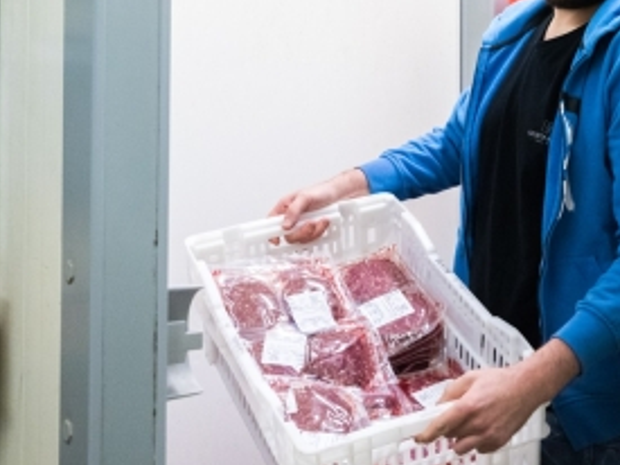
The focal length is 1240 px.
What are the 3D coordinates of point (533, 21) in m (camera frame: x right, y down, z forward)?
(0.44, -0.42, 2.45)

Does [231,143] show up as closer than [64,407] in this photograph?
No

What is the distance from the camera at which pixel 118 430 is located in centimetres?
181

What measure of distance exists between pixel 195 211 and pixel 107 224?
119cm

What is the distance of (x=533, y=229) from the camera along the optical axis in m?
2.30

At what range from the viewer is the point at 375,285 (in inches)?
86.3

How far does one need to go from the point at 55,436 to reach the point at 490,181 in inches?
37.7

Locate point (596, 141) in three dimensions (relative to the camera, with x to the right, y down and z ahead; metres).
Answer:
(0.48, -0.15, 2.09)

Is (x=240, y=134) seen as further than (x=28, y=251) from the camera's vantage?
Yes

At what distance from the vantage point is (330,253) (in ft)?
7.62

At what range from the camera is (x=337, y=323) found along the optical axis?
208 centimetres

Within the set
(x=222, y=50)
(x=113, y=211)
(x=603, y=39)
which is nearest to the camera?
(x=113, y=211)

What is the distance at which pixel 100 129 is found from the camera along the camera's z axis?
1.73 meters

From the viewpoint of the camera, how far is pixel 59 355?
6.29ft

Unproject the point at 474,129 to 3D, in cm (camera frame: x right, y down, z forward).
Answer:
(33, -20, 245)

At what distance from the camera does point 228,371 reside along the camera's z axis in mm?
2079

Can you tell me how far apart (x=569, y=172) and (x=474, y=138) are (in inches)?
13.4

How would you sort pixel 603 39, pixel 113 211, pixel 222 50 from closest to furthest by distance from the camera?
pixel 113 211 → pixel 603 39 → pixel 222 50

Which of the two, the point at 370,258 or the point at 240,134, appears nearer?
the point at 370,258

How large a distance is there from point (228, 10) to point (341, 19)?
0.34 metres

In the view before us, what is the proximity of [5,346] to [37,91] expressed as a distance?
47cm

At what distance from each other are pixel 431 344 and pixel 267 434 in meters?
0.43

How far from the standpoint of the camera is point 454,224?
338 centimetres
